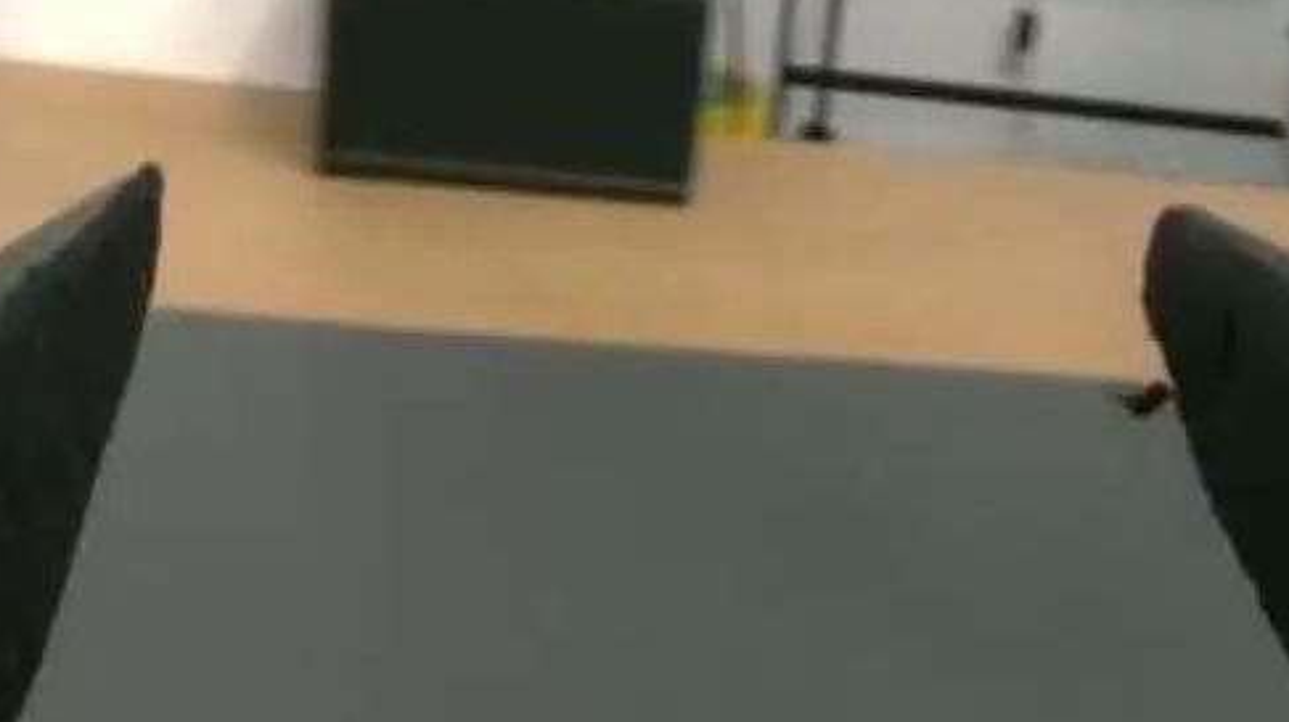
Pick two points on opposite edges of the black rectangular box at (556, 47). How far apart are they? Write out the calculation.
Actual span ≈ 19.4 cm
Edges: (327, 28), (701, 60)
Span in the image = sqrt((701 - 327)^2 + (60 - 28)^2) = 375 px
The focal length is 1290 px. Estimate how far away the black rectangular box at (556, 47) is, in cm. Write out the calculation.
Distance from the camera = focal length * actual span / span in the image = 1290 * 19.4 / 375 = 66.7 cm
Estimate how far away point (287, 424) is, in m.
0.47
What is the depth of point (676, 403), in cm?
52.2
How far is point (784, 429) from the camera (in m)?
0.52
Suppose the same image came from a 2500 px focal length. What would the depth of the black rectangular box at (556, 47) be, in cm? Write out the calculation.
Distance from the camera = focal length * actual span / span in the image = 2500 * 19.4 / 375 = 129.3 cm
